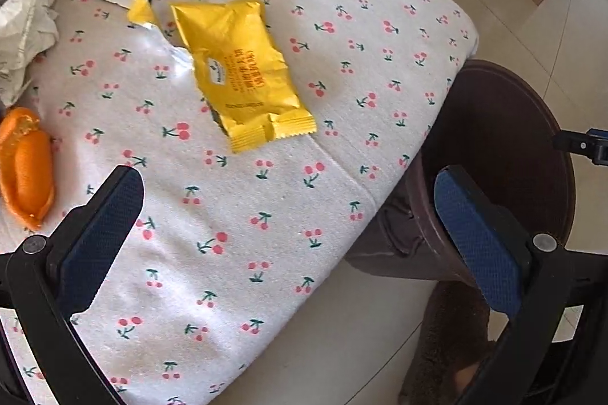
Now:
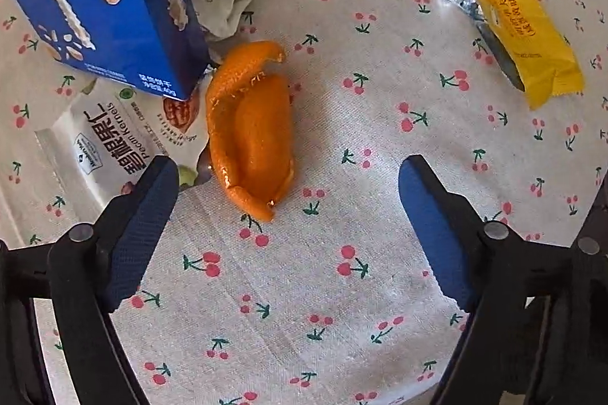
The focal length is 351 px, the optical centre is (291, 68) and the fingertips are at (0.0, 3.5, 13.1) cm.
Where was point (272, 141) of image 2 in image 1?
[33, 176]
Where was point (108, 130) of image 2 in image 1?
out of view
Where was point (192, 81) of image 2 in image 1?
out of view
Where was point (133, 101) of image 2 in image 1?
out of view
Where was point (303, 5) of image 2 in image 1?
[69, 80]
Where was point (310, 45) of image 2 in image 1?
[69, 109]
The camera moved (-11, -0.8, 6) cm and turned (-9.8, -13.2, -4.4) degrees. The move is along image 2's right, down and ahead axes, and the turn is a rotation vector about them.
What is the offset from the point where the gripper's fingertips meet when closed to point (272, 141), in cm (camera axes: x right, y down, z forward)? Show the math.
Same point in image 1: (33, 176)
Lens distortion: too large to triangulate
Depth ≈ 14.1 cm
Right of the camera = (x - centre x) · depth / focal length = (272 - 291) · 14.1 / 351 = -0.8 cm
Down from the camera = (y - centre y) · depth / focal length = (141 - 68) · 14.1 / 351 = 2.9 cm
From the fingertips = (right, down, depth) - fingertips = (-0.8, 2.9, 14.1) - (0.0, 3.5, 13.1) = (-0.8, -0.6, 1.0) cm
Between the fingers? maybe
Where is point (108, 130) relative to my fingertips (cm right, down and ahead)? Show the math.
Same point in image 1: out of view, so can't triangulate
Depth ≈ 13.9 cm
Right of the camera ≈ -8.1 cm
Down from the camera ≈ 2.8 cm
From the fingertips = (right, down, depth) - fingertips = (-8.1, 2.8, 13.9) - (0.0, 3.5, 13.1) = (-8.1, -0.7, 0.8) cm
Between the fingers? no
